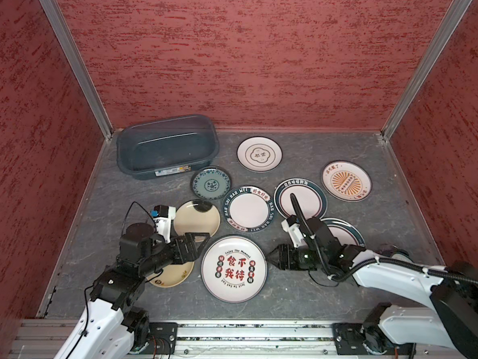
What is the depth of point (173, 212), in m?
0.74
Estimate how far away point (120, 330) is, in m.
0.63
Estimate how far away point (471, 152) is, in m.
0.84
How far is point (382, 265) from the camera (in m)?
0.57
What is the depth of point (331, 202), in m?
1.02
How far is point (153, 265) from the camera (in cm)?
65.7
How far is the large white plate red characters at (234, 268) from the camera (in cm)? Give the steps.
Real span ≈ 19.0 cm
Edges: (210, 292), (257, 245)
Span in the image = √((257 - 210)² + (292 - 245)²) = 66 px
Focal length ≈ 290 px
Distance = focal length · real span / span in the image = 290 · 19.0 / 66 = 83.5 cm
